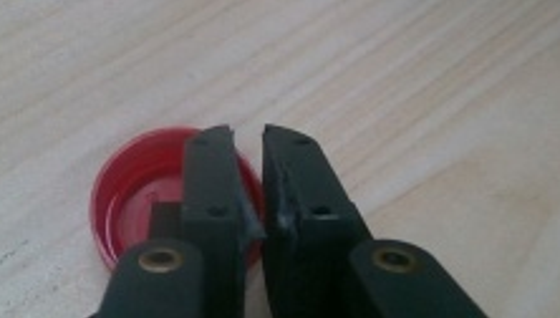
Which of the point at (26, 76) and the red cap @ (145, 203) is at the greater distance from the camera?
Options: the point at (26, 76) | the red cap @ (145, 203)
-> the point at (26, 76)
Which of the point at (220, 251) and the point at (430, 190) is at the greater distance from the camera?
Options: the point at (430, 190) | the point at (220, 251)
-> the point at (430, 190)
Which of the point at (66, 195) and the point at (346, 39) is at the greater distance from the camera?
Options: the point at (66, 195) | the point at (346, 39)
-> the point at (346, 39)
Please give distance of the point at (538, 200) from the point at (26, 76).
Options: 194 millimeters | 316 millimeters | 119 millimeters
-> 119 millimeters
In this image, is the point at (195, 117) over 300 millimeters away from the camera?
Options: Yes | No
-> No
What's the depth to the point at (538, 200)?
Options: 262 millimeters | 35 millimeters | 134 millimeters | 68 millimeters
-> 134 millimeters
